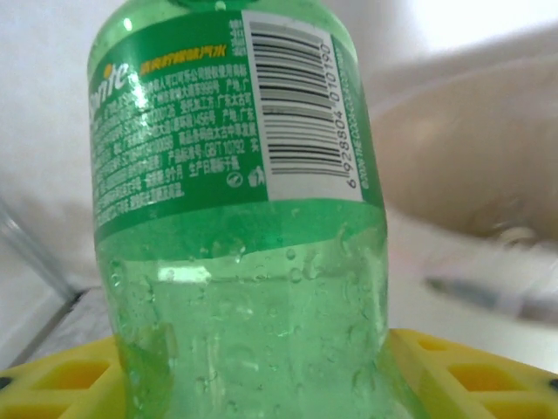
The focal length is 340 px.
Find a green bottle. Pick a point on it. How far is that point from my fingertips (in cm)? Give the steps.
Where the fingertips would meet: pixel (281, 345), depth ≈ 9.3 cm
Green bottle: pixel (241, 217), depth ≈ 6.0 cm
Forward = object depth - fingertip depth = 6.0 - 9.3 = -3.3 cm
Right of the fingertips ≈ -0.7 cm
Down from the fingertips ≈ -3.5 cm
Distance = sqrt(forward^2 + right^2 + down^2) = sqrt((-3.3)^2 + (-0.7)^2 + (-3.5)^2) = 4.9 cm
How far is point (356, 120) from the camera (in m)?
0.078
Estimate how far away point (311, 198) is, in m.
0.064
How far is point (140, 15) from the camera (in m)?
0.069
